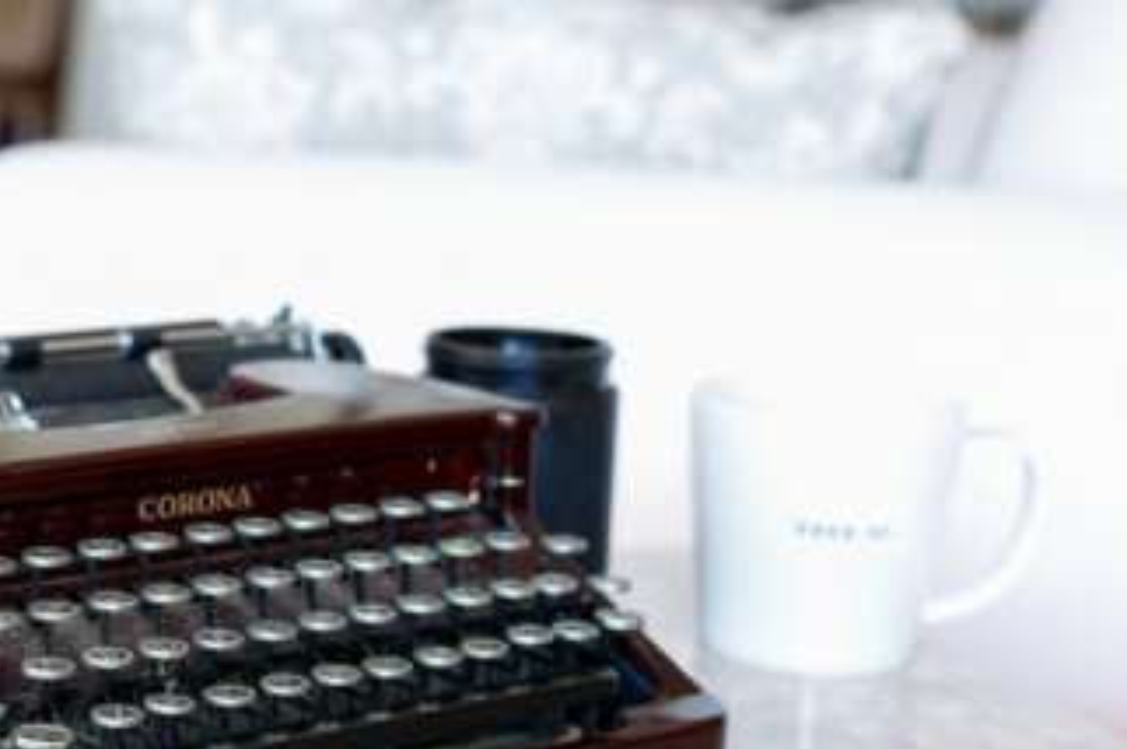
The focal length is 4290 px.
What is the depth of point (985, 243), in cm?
170.3
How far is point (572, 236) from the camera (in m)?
1.75
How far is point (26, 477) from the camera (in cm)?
127.1
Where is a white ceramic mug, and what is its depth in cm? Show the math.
Pixel: (834, 526)
Opposite edges: (698, 537), (1037, 512)
Size in the image = sqrt((1037 - 698)**2 + (537 - 512)**2) = 340 px
Physical size ~ 11.8 cm
Depth = focal length * physical size / size in the image = 4290 * 11.8 / 340 = 148.9 cm
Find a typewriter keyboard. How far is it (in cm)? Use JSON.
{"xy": [257, 659], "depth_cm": 128.9}
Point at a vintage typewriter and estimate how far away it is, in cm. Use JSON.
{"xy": [120, 624], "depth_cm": 130.0}
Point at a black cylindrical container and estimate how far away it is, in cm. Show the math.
Pixel: (565, 414)
Opposite edges: (495, 327), (607, 561)
Size in the image = sqrt((607 - 495)**2 + (561 - 327)**2) = 259 px
Physical size ~ 9.0 cm
Depth = focal length * physical size / size in the image = 4290 * 9.0 / 259 = 149.1 cm
